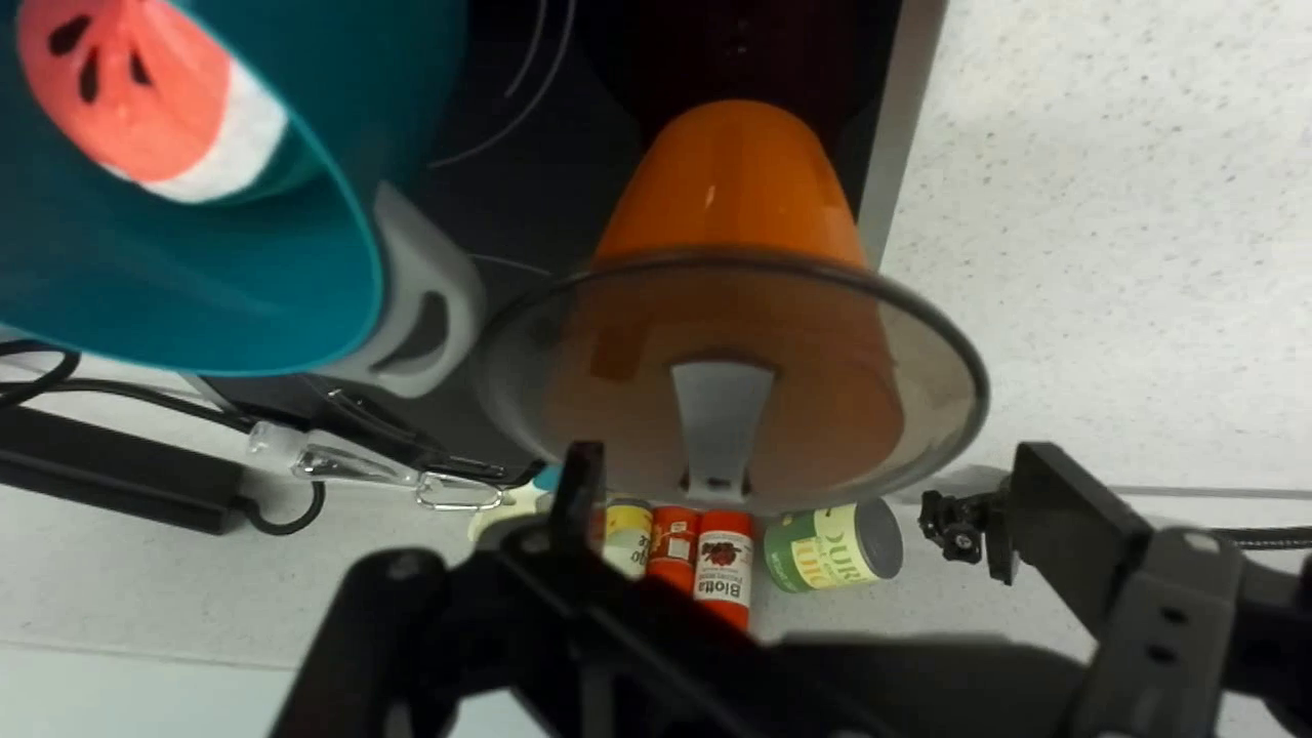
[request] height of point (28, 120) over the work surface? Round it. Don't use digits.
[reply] four centimetres
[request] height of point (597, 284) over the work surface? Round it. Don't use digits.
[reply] eight centimetres
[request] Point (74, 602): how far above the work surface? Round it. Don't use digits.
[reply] six centimetres
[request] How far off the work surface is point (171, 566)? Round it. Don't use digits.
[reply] four centimetres
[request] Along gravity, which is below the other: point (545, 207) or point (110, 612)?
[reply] point (545, 207)
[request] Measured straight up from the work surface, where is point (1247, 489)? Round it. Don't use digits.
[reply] zero centimetres
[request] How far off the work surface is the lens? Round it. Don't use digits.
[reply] seventeen centimetres
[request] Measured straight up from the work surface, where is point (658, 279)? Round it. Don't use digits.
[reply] eight centimetres
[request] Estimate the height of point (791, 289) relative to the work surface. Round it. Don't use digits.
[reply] eight centimetres
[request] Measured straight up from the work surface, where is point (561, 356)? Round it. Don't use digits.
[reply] nine centimetres
